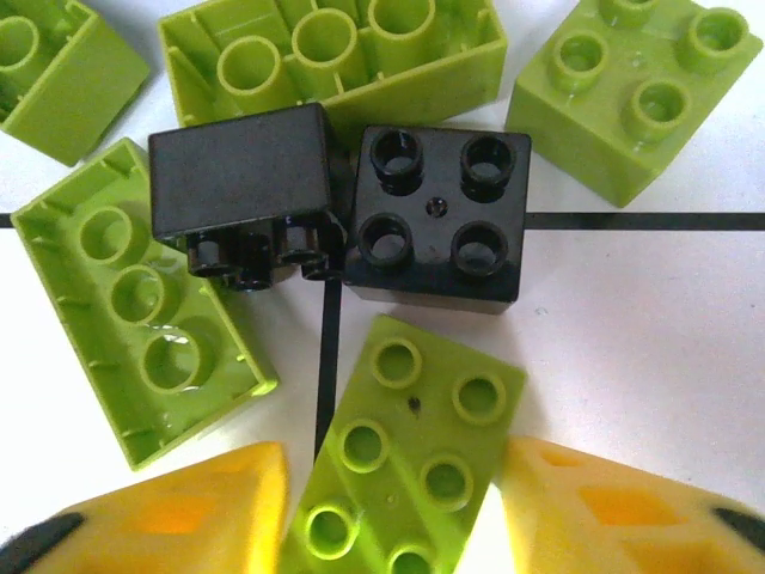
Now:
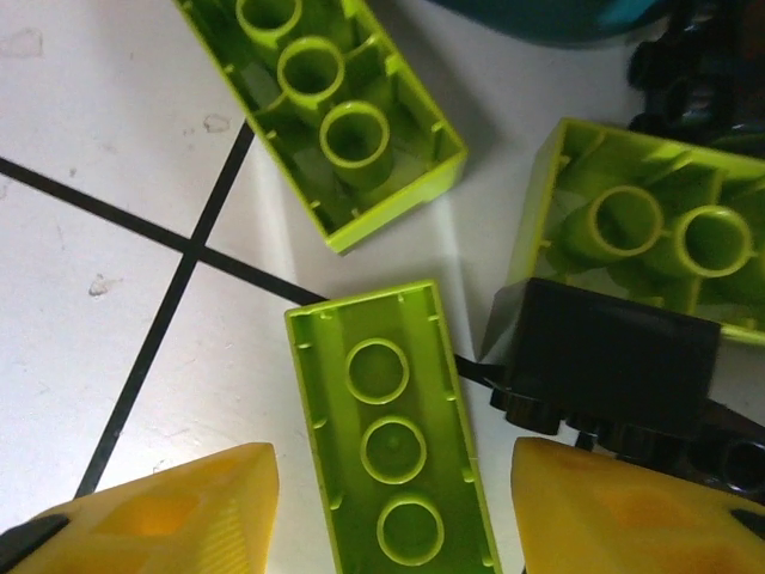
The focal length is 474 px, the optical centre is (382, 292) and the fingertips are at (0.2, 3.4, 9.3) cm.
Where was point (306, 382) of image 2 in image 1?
[44, 269]
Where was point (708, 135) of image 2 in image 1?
out of view
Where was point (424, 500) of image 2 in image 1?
[175, 331]
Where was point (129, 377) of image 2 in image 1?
out of view
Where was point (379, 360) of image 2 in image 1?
[110, 228]
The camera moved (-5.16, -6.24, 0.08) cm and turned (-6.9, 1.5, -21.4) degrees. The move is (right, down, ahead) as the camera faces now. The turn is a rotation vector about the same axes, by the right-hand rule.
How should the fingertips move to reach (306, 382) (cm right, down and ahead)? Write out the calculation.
In image 1: (44, 269)
Lens distortion: small
Without the rotation = (44, 269) rotated by (6.9, -1.5, 21.4) degrees = (59, 80)
Shift in y = 80 − 382 = -302 px
Pixels from centre = 80 − 292 = -212 px
Depth = (focal length × move down − pixels from centre × move ahead) / shift = (474 × (-6.24) − (-212) × 0.08) / (-302) = (-2957.76 − (-16.96)) / (-302) = -2940.8 / (-302) = 9.7 cm
Right of the camera = (x − centre x) × depth / focal length = (306 − 382) × 9.7 / 474 = -1.6 cm
Down from the camera = (y − centre y) × depth / focal length = (382 − 292) × 9.7 / 474 = 1.8 cm
Offset = (right, down, depth) − fingertips = (-1.6, 1.8, 9.7) − (0.2, 3.4, 9.3) = (-1.8, -1.6, 0.4) cm
Between the fingers? maybe
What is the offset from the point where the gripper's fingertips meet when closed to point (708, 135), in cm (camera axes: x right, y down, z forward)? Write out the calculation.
In image 1: out of view, so can't triangulate
Estimated depth ≈ 8.3 cm
Right of the camera = (x − centre x) × depth / focal length = (708 − 382) × 8.3 / 474 = 5.7 cm
Down from the camera = (y − centre y) × depth / focal length = (135 − 292) × 8.3 / 474 = -2.7 cm
Offset = (right, down, depth) − fingertips = (5.7, -2.7, 8.3) − (0.2, 3.4, 9.3) = (5.5, -6.1, -1.0) cm
Between the fingers? no
